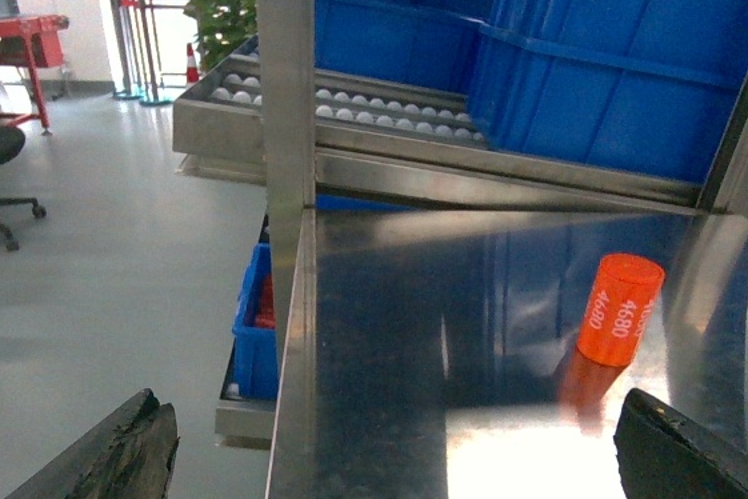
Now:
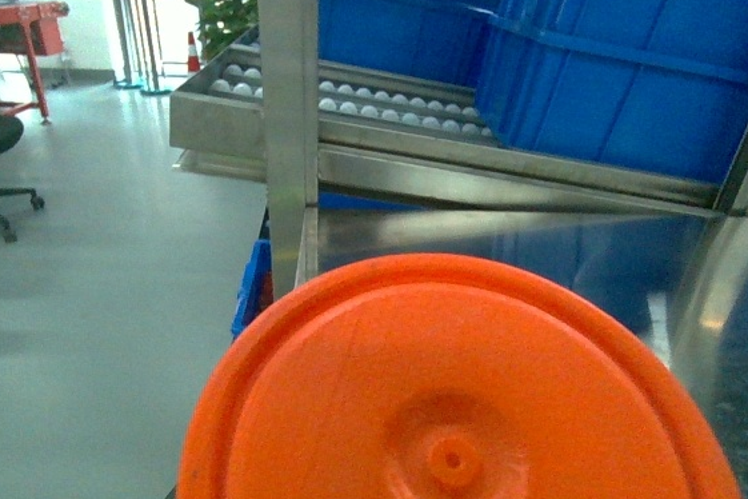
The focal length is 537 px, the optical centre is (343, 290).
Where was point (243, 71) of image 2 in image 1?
[242, 80]
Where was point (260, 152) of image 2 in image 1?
[260, 157]
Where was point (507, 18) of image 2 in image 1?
[496, 26]
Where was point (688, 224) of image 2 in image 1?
[672, 222]
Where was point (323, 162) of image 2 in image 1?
[320, 165]
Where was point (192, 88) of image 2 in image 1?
[193, 96]
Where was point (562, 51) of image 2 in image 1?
[547, 58]
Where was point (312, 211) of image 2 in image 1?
[310, 212]
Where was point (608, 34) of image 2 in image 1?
[592, 41]
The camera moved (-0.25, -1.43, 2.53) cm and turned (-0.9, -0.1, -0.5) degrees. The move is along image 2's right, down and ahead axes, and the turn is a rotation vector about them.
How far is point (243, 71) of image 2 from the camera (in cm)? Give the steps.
Match in image 1: (242, 80)
Lens distortion: small
With the camera's turn undone = (242, 80) rotated by (0.9, 0.1, 0.5) degrees = (244, 69)
Disparity in y = 69 − 71 = -2 px, too small to triangulate
Depth by eye ≈ 104.9 cm
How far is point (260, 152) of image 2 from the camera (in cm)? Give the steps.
Match in image 1: (260, 157)
Lens distortion: small
With the camera's turn undone = (260, 157) rotated by (0.9, 0.1, 0.5) degrees = (262, 147)
Disparity in y = 147 − 152 = -5 px, too small to triangulate
Depth by eye ≈ 71.1 cm
